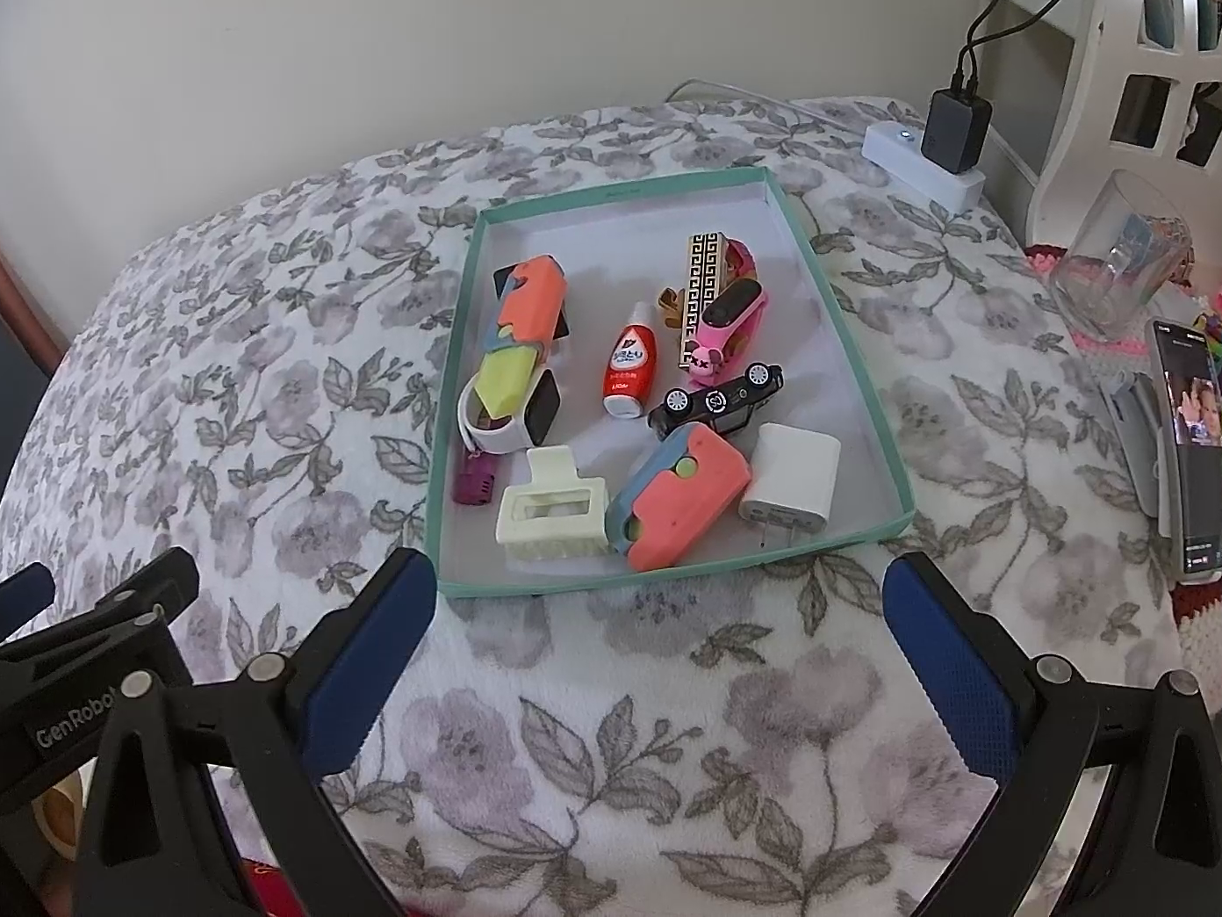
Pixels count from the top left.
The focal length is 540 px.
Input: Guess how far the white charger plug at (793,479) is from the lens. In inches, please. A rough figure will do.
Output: 9in.
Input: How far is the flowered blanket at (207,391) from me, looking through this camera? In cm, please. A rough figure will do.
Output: 36cm.
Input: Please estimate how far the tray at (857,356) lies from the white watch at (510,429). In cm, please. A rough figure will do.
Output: 18cm.
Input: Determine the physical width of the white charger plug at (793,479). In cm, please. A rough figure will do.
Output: 4cm.
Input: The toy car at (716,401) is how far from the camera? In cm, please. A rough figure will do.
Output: 26cm.
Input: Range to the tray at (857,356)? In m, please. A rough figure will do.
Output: 0.27m.
